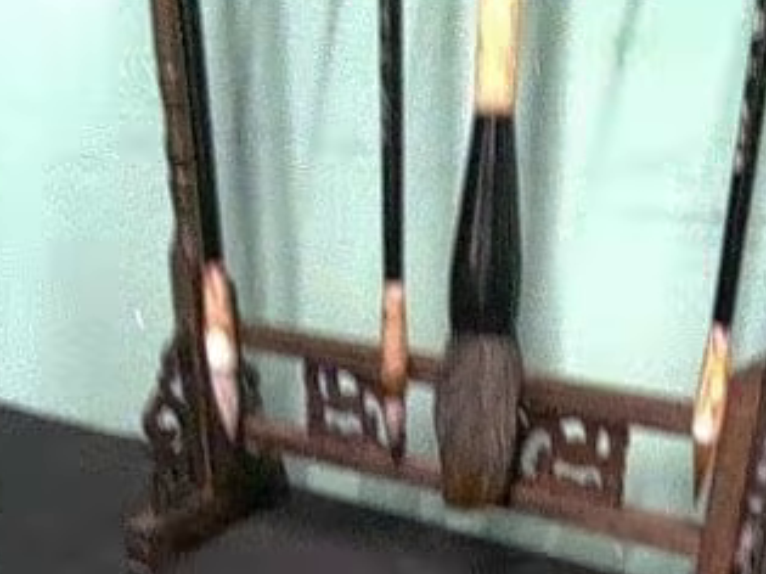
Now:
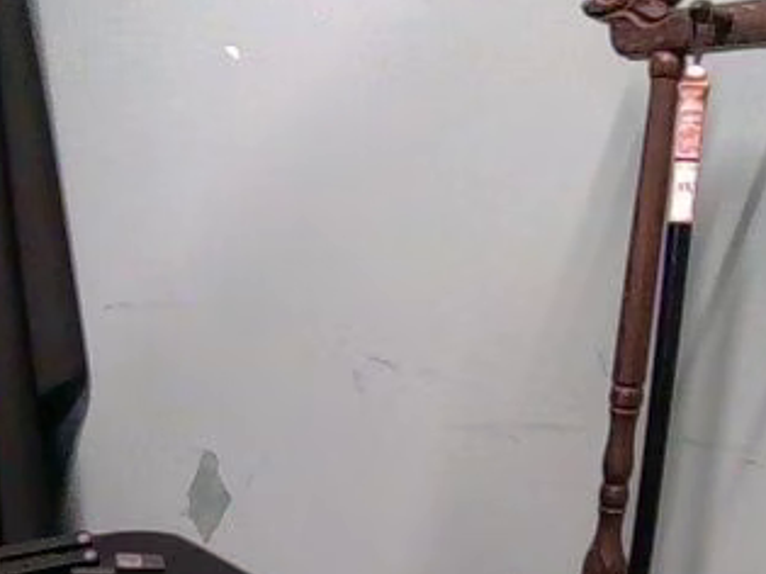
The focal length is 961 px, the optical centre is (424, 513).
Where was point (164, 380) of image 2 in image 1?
out of view
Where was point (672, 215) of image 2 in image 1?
out of view
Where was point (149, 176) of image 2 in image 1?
out of view
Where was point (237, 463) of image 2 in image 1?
out of view
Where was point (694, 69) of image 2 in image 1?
out of view
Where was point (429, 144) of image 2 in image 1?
out of view
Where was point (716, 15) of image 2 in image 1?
out of view
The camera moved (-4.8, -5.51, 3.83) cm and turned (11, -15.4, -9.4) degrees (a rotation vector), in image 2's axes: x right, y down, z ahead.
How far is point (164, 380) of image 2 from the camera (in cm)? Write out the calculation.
Same point in image 1: out of view, so can't triangulate
Depth by eye ≈ 80.7 cm
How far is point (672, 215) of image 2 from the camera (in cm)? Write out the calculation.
Same point in image 1: out of view, so can't triangulate
Depth by eye ≈ 32.3 cm
